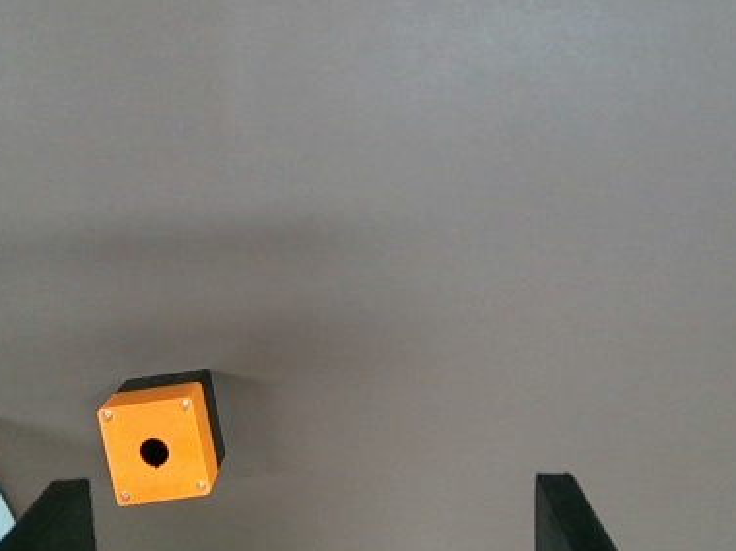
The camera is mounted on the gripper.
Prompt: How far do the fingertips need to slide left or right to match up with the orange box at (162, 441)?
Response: left: 13.5 cm

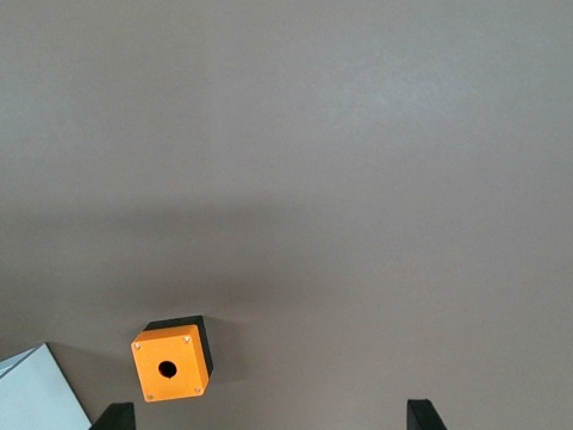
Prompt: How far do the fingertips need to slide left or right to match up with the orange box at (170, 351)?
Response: left: 13.7 cm

